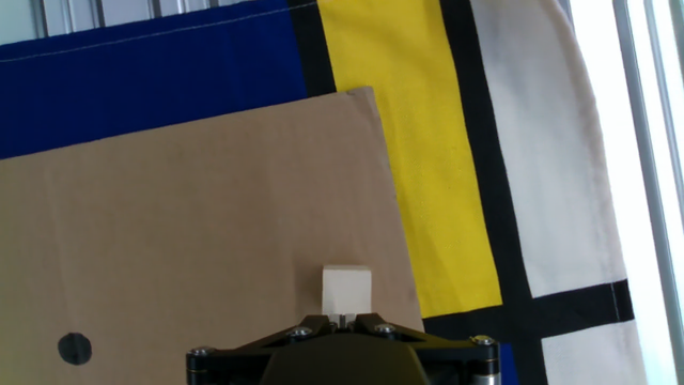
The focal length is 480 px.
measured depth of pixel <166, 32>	33.4 cm
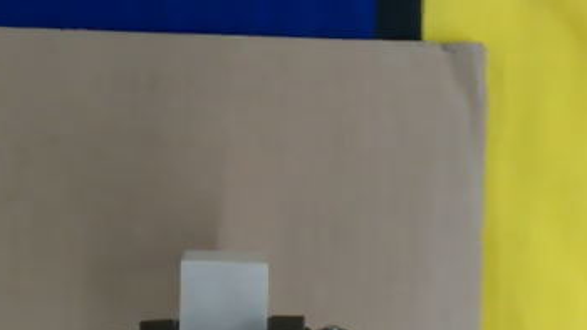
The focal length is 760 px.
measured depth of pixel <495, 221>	32.4 cm
